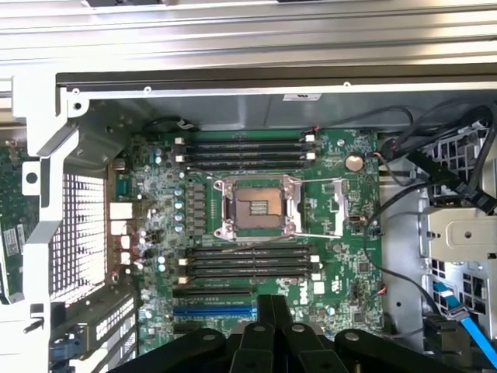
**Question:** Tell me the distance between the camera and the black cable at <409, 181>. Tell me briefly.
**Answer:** Around 37.1 centimetres.

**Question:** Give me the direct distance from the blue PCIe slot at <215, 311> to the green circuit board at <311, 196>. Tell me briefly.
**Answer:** 17.2 centimetres

